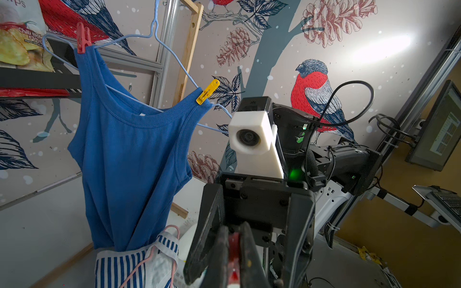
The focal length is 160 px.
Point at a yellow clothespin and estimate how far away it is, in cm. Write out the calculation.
Location: (209, 91)
Edges: (198, 103), (218, 80)
Apparent span = √((218 − 198)² + (103 − 80)²) = 30 px
Physical span ≈ 5.6 cm
Depth = focal length × physical span / apparent span = 160 × 5.6 / 30 = 29.9 cm
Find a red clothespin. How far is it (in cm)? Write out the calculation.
Location: (84, 42)
Edges: (83, 24), (84, 52)
Apparent span = √((84 − 83)² + (52 − 24)²) = 28 px
Physical span ≈ 5.0 cm
Depth = focal length × physical span / apparent span = 160 × 5.0 / 28 = 28.6 cm
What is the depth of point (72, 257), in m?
0.37
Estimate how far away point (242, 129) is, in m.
0.14
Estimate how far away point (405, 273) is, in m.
0.74
